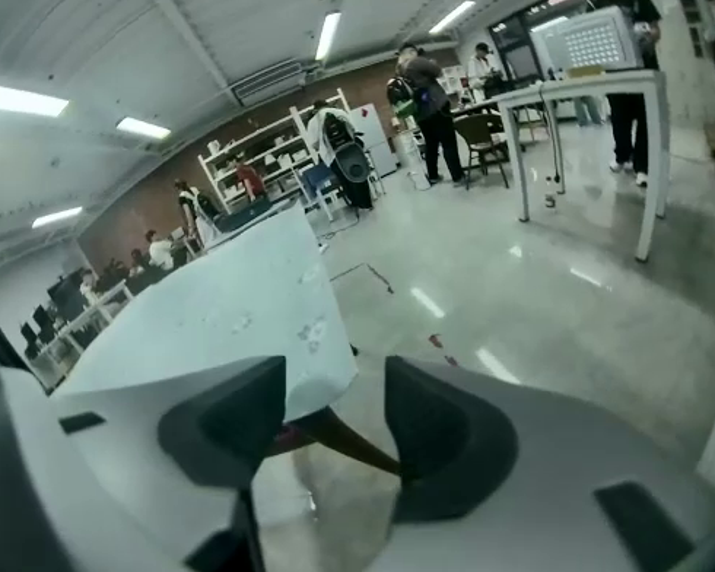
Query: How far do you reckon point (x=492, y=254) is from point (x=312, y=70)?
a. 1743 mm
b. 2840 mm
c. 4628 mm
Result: c
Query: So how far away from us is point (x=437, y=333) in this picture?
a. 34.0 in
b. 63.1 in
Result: a
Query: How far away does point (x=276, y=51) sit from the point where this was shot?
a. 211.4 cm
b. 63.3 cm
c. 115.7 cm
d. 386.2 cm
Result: a
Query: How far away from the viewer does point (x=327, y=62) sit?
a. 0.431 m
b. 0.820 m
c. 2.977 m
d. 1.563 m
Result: c
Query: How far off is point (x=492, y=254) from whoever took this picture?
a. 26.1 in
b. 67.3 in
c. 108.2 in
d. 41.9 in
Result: d
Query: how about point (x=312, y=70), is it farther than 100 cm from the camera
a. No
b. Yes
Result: b
